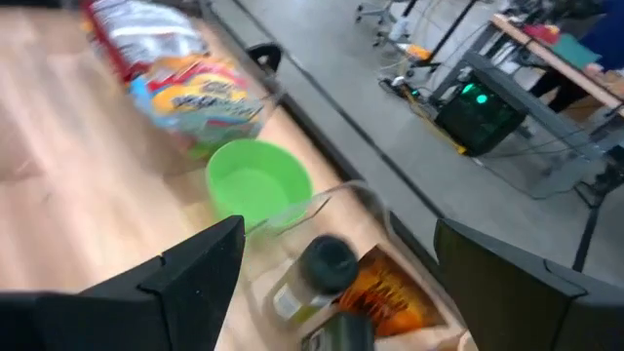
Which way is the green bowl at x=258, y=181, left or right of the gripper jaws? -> left
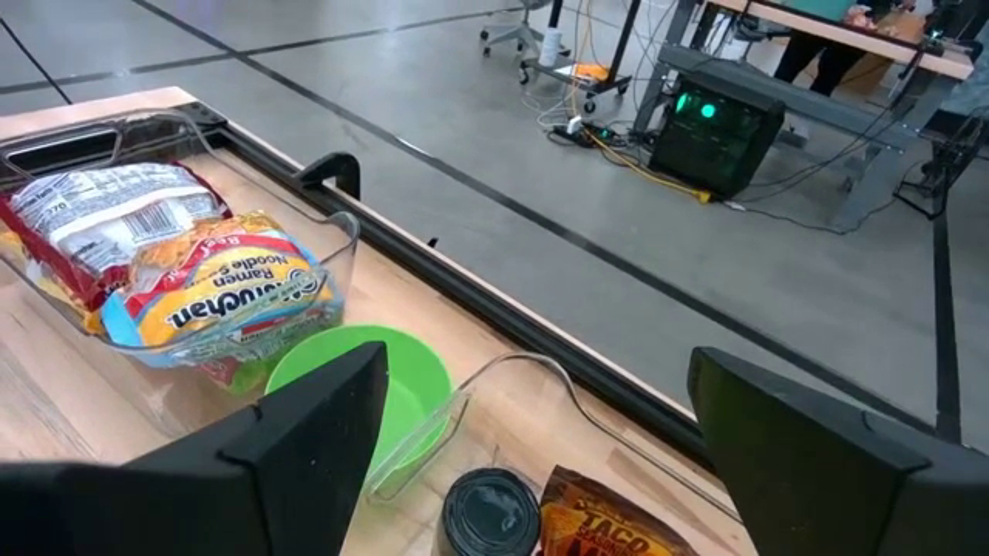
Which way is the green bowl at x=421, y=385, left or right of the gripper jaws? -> left
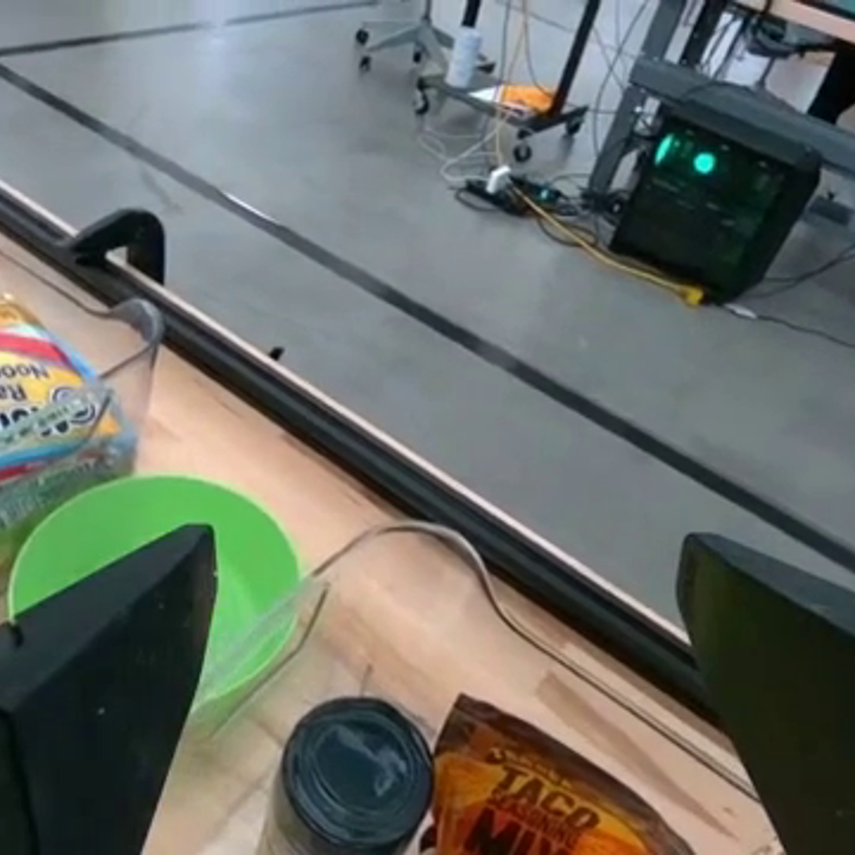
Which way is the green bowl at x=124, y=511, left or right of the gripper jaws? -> left
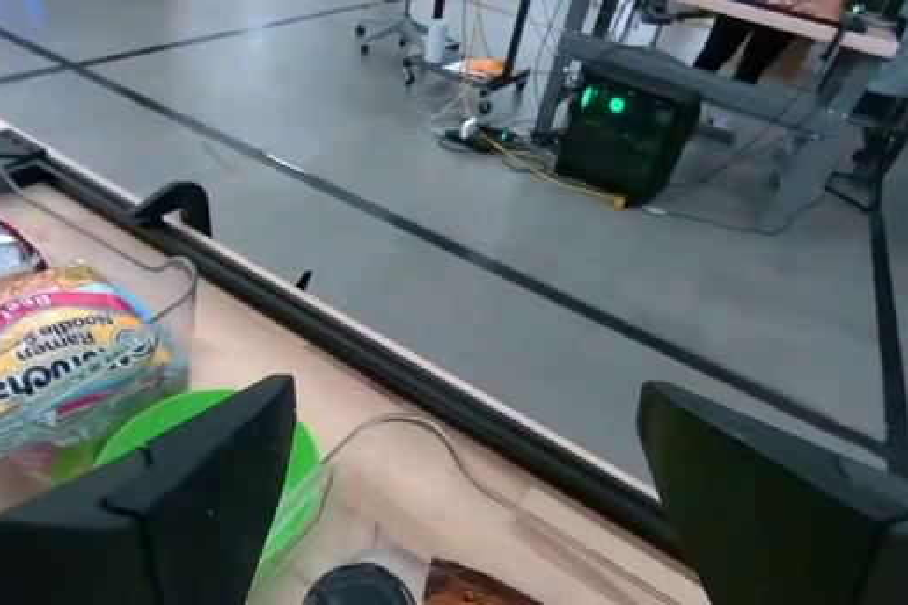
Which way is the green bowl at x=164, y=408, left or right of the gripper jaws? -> left
